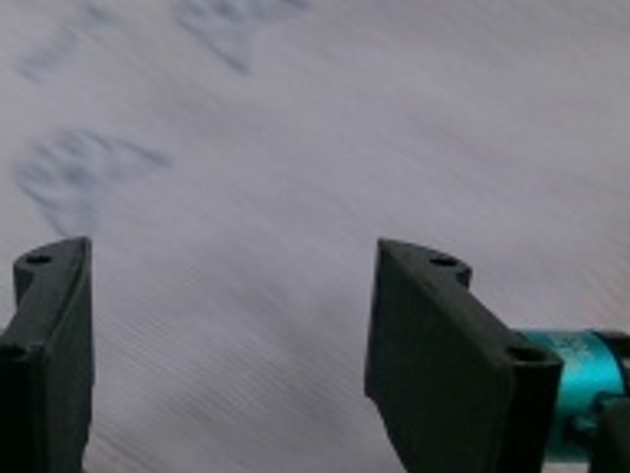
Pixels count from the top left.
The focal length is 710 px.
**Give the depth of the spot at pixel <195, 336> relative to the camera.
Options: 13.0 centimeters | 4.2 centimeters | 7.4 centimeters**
13.0 centimeters

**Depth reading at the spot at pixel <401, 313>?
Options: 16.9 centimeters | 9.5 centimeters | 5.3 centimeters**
9.5 centimeters

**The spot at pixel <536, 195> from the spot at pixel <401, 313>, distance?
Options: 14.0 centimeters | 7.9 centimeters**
7.9 centimeters

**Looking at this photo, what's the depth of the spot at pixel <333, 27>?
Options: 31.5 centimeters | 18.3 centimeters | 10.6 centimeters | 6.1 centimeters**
18.3 centimeters

